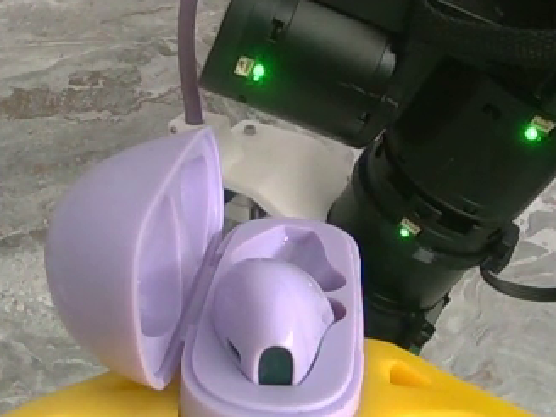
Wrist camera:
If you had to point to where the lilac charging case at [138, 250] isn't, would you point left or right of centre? right
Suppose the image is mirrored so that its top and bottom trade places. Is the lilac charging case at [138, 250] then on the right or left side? left
